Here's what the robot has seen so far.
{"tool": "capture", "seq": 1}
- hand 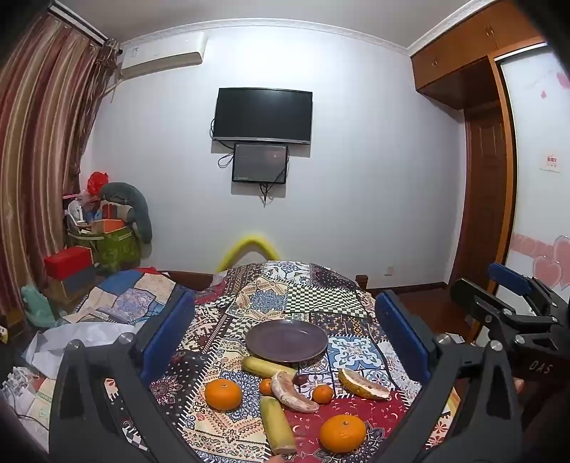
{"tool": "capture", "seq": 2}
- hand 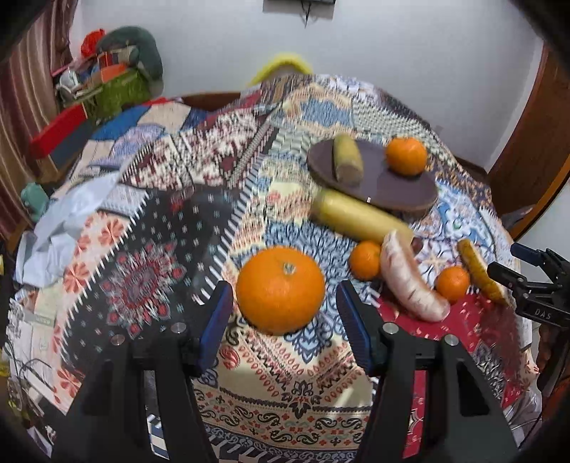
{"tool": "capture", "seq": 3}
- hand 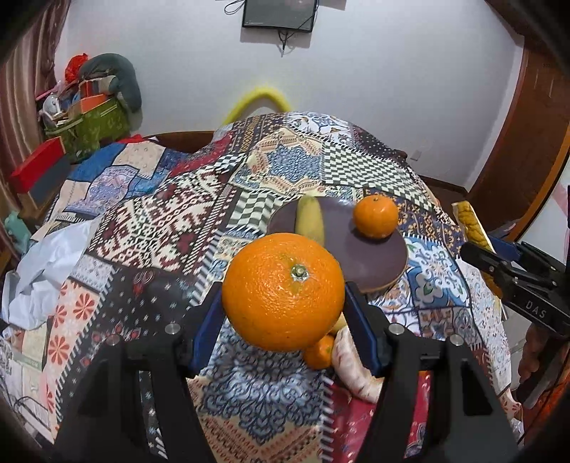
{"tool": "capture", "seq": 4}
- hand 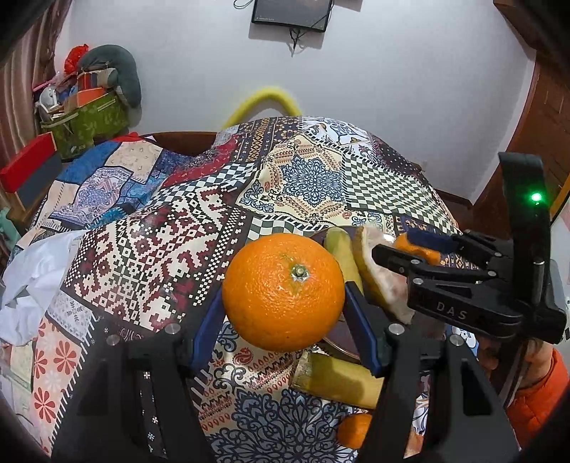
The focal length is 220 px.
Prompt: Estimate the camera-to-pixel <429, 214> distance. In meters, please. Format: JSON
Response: {"estimate_m": 0.35}

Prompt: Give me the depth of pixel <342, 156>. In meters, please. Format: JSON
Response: {"estimate_m": 0.46}

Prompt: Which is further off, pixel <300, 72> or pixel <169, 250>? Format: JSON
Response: {"estimate": "pixel <300, 72>"}

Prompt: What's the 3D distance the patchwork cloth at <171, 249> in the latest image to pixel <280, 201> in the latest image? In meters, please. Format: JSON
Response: {"estimate_m": 0.19}

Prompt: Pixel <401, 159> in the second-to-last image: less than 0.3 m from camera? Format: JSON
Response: {"estimate": false}

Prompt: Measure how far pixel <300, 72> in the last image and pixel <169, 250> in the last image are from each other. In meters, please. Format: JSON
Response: {"estimate_m": 1.27}

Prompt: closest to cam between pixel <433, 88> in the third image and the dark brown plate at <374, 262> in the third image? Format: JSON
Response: {"estimate": "dark brown plate at <374, 262> in the third image"}

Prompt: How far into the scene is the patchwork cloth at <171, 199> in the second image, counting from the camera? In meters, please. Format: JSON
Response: {"estimate_m": 0.23}

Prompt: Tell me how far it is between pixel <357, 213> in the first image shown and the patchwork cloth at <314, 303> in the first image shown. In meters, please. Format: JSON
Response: {"estimate_m": 1.21}

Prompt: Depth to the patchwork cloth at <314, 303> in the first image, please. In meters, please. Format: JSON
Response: {"estimate_m": 0.71}

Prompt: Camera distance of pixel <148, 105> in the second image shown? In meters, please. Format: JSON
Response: {"estimate_m": 0.71}

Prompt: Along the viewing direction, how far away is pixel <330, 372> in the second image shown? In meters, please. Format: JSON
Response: {"estimate_m": 0.13}

